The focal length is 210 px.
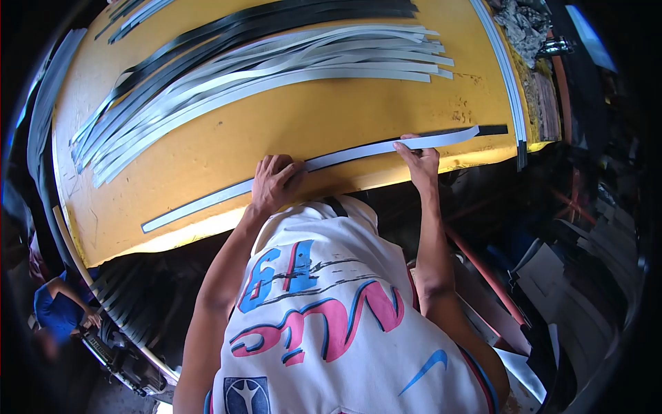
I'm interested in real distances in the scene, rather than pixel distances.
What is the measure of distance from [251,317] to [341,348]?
0.127 meters

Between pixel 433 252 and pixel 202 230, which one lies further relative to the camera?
pixel 202 230

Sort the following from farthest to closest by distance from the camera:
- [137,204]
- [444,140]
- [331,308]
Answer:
[137,204], [444,140], [331,308]

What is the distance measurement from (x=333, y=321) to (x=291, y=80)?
458 millimetres

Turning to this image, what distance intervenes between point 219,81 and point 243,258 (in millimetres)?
396

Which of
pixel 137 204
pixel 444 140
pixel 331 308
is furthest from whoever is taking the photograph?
pixel 137 204

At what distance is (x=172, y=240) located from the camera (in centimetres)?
50.4

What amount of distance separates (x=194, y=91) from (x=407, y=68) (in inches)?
19.84

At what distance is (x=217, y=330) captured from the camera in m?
0.261

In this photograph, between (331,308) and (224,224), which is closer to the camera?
(331,308)

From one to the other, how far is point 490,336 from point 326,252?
1.451 m

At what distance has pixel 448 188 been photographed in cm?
132.9

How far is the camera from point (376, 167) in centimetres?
47.7

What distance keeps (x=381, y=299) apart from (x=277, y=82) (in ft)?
1.497

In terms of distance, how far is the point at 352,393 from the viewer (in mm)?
146

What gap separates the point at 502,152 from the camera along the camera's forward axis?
48.4 centimetres

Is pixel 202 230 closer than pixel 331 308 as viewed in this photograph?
No

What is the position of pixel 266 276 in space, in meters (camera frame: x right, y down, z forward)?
(-0.088, 0.084, 0.291)

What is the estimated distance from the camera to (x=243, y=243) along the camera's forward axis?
399 millimetres

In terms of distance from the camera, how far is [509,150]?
0.485 m

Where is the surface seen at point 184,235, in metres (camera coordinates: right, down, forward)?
(-0.410, 0.048, 0.505)

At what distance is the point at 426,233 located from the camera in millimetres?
409

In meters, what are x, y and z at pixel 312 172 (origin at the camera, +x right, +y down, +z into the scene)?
(-0.033, -0.104, 0.465)
